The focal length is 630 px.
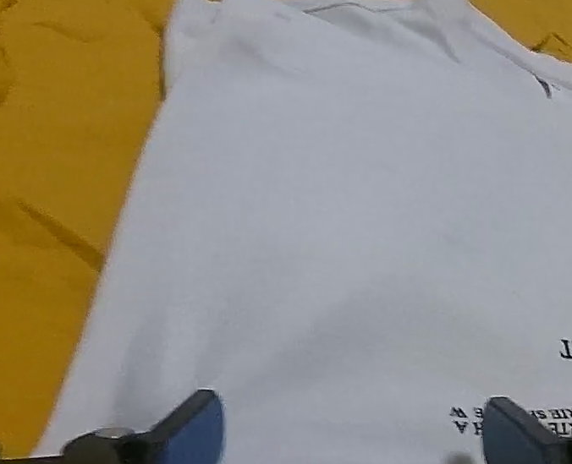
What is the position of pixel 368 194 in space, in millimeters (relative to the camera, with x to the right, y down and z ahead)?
(34, -15, 259)

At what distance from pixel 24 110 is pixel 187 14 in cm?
11.0

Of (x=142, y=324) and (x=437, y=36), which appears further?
(x=437, y=36)

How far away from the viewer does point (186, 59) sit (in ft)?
0.95

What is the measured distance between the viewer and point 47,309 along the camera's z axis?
18.8 centimetres

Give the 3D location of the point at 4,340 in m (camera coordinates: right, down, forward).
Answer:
(-0.085, 0.031, 0.176)

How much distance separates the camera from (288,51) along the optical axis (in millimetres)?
310

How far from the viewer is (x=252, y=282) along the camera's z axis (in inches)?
8.16

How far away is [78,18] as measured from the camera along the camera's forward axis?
304 millimetres

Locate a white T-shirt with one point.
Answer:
[433, 235]

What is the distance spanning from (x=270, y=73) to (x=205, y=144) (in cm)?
6.7

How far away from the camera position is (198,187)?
0.23 meters

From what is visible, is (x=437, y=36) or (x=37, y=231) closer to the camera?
(x=37, y=231)

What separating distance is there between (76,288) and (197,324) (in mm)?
43

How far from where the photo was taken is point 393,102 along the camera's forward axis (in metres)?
0.31

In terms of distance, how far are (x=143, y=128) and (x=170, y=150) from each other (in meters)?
0.03

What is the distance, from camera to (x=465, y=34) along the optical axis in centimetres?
39.5
